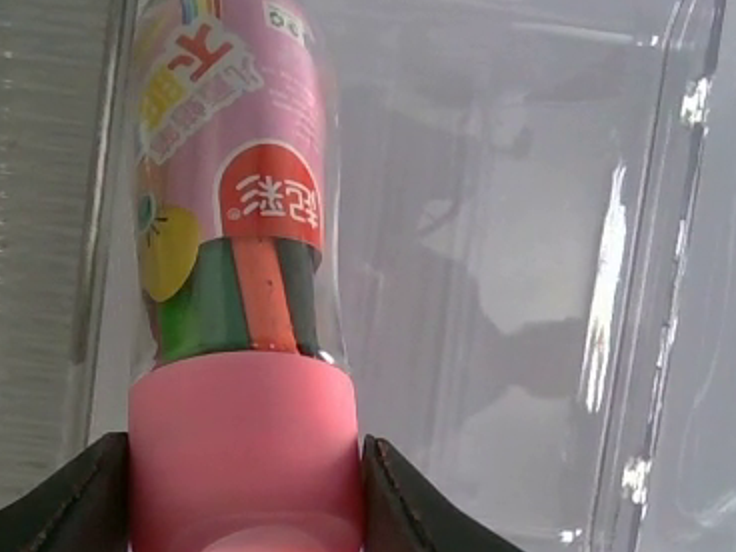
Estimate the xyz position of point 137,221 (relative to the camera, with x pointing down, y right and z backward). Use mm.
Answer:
(-10, -44, -146)

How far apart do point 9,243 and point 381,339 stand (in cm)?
24.9

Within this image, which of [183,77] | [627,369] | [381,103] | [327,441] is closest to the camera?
[327,441]

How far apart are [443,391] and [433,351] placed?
1.9 cm

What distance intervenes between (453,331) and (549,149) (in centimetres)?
9.3

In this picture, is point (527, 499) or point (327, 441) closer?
point (327, 441)

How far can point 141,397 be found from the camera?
12.9 cm

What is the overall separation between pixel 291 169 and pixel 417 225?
21.8cm

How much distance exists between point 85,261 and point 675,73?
338 mm

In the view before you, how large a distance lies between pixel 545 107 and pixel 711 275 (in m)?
0.116

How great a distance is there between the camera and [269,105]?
0.153 m

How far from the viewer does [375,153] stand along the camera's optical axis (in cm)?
36.1

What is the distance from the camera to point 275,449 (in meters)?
0.117

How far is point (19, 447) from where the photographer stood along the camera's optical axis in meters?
0.123

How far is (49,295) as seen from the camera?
126 mm

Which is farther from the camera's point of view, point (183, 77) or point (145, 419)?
point (183, 77)

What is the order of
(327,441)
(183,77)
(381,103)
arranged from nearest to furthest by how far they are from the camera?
(327,441), (183,77), (381,103)

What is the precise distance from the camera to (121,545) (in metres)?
0.125

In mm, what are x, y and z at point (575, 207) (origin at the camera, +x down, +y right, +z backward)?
(-30, 94, -377)

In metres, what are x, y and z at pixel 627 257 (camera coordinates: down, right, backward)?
(-0.008, 0.120, -0.387)

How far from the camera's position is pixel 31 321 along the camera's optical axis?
125mm

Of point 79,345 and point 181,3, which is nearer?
point 79,345

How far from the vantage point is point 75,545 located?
9.8 cm
